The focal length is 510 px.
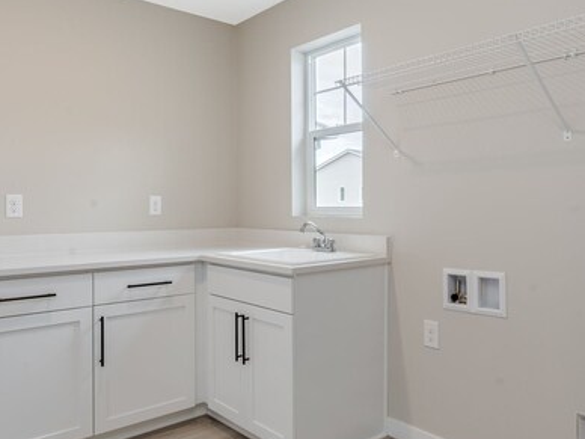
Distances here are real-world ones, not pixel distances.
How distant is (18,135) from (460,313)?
2299 millimetres

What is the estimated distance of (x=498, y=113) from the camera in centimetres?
202

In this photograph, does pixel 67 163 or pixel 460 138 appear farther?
pixel 67 163

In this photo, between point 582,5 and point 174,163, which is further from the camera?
point 174,163

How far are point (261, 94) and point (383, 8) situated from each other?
41.0 inches

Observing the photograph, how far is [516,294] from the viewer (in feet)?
6.54

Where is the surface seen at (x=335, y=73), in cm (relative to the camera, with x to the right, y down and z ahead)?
(24, -84, 291)

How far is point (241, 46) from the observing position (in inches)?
135

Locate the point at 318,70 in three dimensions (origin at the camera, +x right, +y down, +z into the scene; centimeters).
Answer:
(16, -89, 304)

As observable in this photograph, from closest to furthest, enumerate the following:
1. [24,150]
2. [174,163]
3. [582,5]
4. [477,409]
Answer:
[582,5], [477,409], [24,150], [174,163]

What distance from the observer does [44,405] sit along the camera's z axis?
2.15 m

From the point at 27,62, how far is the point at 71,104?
0.29 m

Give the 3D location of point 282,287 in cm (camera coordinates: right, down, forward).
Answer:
(-4, 28, 213)

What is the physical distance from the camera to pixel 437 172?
2.24 metres

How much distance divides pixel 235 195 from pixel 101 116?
3.34ft

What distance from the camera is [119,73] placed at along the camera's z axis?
2.93 m

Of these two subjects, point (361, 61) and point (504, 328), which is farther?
point (361, 61)

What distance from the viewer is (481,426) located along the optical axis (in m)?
2.12

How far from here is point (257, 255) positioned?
2.53 meters

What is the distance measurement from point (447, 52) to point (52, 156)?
204 centimetres

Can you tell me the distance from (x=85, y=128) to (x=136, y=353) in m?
1.26

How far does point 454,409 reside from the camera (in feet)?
7.28

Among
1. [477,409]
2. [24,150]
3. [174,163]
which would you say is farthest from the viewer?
[174,163]
